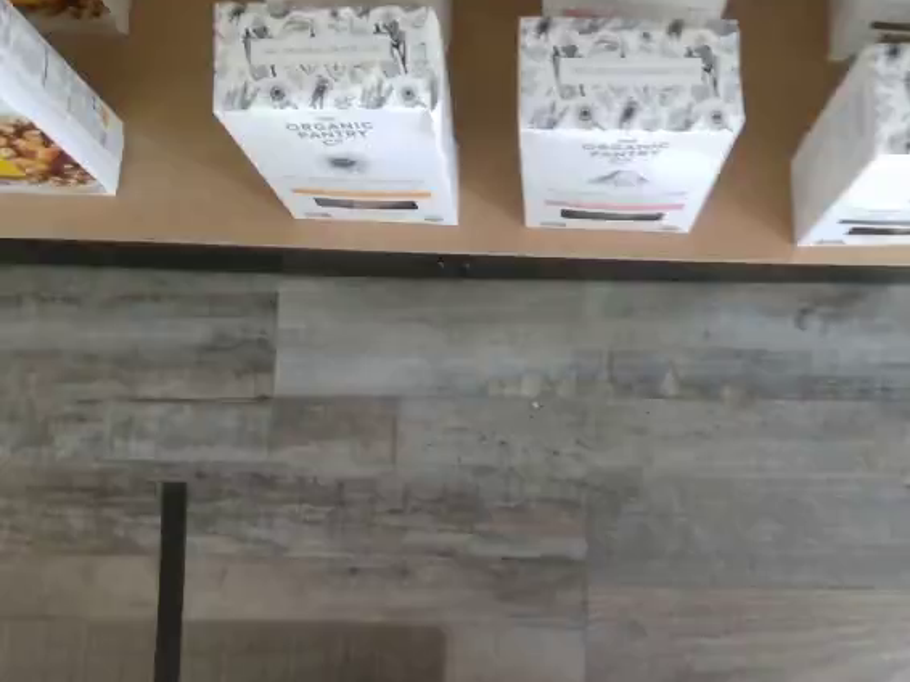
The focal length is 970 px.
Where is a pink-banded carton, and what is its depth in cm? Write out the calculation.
Position in the image: (629, 121)
Edges: (520, 115), (744, 123)
Apparent span = sqrt((744 - 520)^2 + (123 - 115)^2) = 224 px
True span ≈ 12.1 cm
Depth = focal length * true span / apparent span = 970 * 12.1 / 224 = 52.4 cm
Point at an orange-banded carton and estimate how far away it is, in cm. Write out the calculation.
Position in the image: (338, 115)
Edges: (214, 109), (447, 109)
Apparent span = 447 - 214 = 233 px
True span ≈ 12.7 cm
Depth = focal length * true span / apparent span = 970 * 12.7 / 233 = 52.9 cm
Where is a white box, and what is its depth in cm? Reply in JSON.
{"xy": [907, 147], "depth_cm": 52.2}
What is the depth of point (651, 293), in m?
0.773
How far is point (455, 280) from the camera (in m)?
0.776
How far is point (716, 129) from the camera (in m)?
0.526
